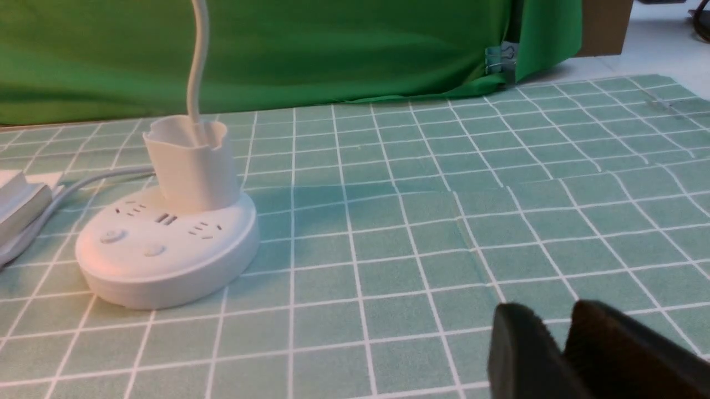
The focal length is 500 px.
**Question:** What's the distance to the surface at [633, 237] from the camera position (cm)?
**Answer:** 39.3 cm.

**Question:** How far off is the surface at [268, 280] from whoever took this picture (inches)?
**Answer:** 14.7 in.

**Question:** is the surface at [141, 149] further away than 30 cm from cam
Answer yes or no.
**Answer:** Yes.

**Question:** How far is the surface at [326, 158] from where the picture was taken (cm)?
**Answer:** 52.4 cm.

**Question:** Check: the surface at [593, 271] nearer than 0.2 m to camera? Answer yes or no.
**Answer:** No.

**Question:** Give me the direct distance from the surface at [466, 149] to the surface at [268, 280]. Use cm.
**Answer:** 26.0 cm.

